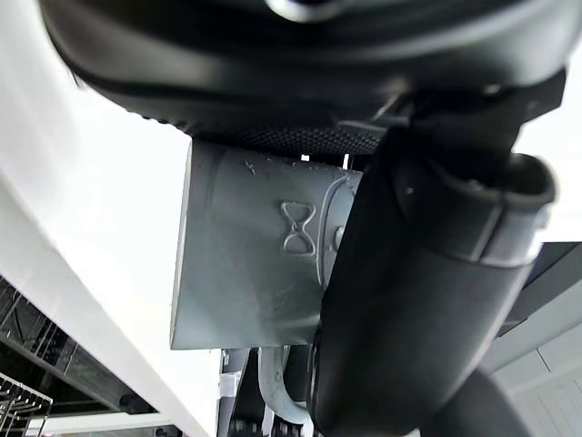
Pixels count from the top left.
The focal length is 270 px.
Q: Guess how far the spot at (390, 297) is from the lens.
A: 2.1 in
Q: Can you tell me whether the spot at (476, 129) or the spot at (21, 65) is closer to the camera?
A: the spot at (476, 129)
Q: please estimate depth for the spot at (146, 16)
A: 1.5 in
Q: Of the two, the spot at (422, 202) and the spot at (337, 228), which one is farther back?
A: the spot at (337, 228)
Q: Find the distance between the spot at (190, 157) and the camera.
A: 2.8 in
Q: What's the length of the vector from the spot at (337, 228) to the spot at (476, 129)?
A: 1.7 in
